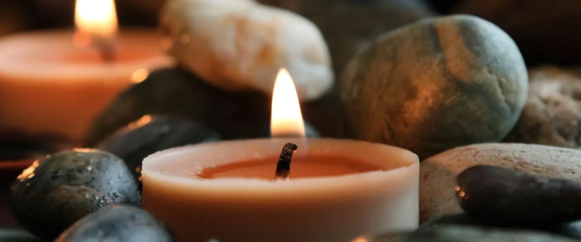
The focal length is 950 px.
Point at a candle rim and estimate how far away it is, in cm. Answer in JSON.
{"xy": [262, 182], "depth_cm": 12.3}
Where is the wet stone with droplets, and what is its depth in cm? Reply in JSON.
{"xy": [70, 190], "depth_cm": 13.9}
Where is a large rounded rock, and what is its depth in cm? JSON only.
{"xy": [437, 86], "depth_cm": 15.4}
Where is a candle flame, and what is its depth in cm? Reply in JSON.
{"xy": [286, 108], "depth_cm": 14.6}
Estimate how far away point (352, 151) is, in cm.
14.4
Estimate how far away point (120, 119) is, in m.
0.200
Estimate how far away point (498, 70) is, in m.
0.153
